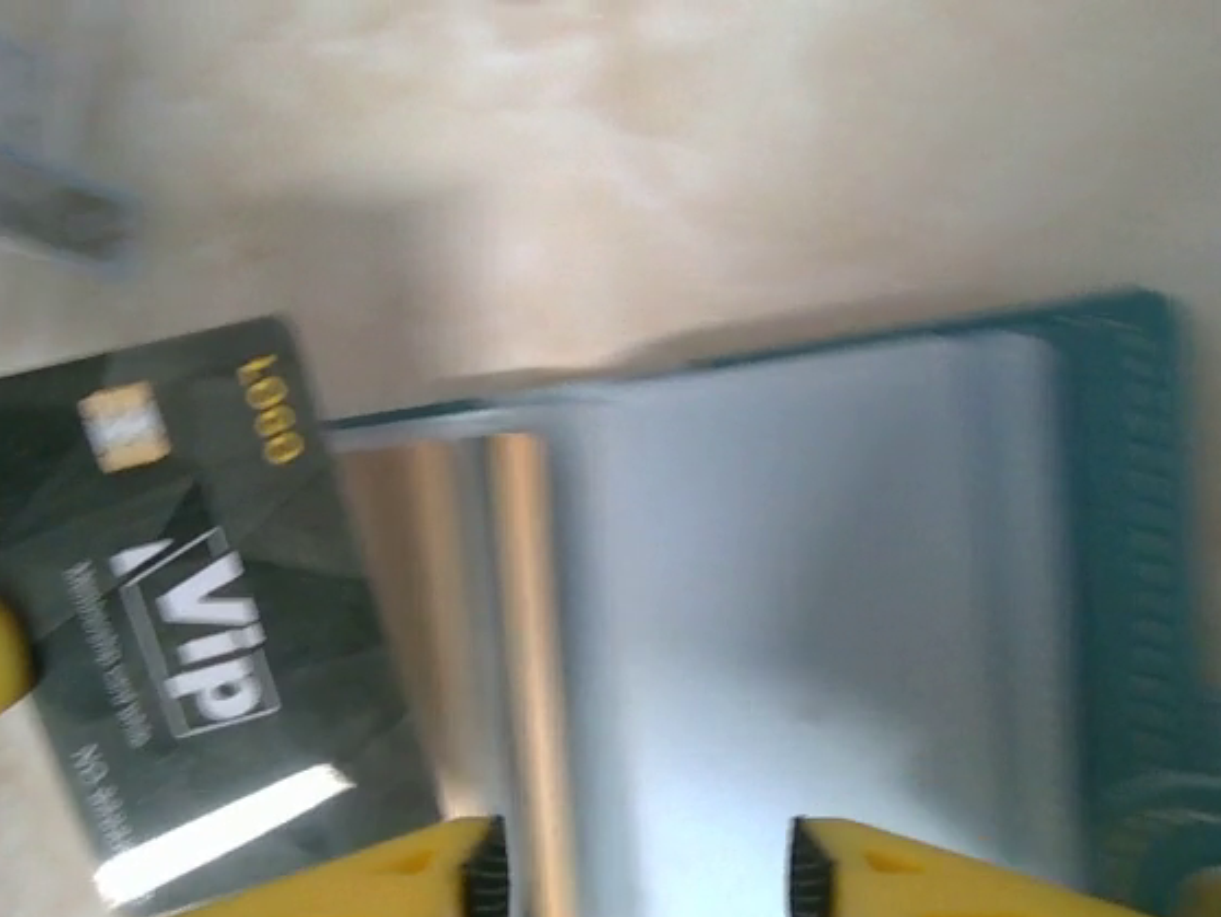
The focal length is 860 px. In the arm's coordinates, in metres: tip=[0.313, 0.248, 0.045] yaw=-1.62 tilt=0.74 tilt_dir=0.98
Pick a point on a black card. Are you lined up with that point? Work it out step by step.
Black card: at (187, 635)
Going straight down, the gripper lands at: (768, 788)
Error right in the picture ≈ -0.081 m
Error up in the picture ≈ 0.016 m
Picture right, in the arm's axes = (cos(yaw), sin(yaw)) = (cos(-1.62), sin(-1.62)) = (-0.049, -0.999)
Picture up, in the arm's axes = (-sin(yaw), cos(yaw)) = (0.999, -0.049)
Move = error right × picture right + error up × picture up = -0.081 × (-0.049, -0.999) + 0.016 × (0.999, -0.049) = (0.020, 0.080) m
New position = tip + move = (0.313, 0.248) + (0.020, 0.080) = (0.333, 0.328) m
Length of the move = √(0.020² + 0.080²) = 0.082 m
Lined up (within 0.02 m)? 0.082 ≥ 0.02, so no
